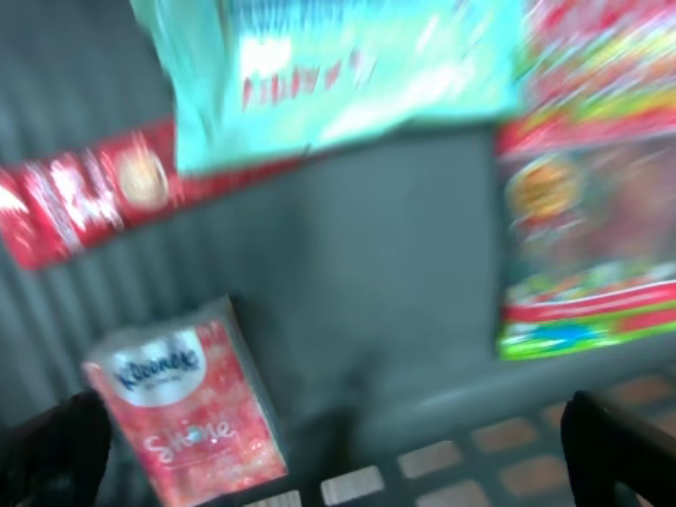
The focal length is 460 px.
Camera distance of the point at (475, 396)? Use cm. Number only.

21.3

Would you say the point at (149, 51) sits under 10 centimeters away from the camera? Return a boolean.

False

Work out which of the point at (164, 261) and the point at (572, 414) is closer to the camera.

point at (572, 414)

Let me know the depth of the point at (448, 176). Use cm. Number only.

19.1

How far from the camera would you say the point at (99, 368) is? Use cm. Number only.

16.4

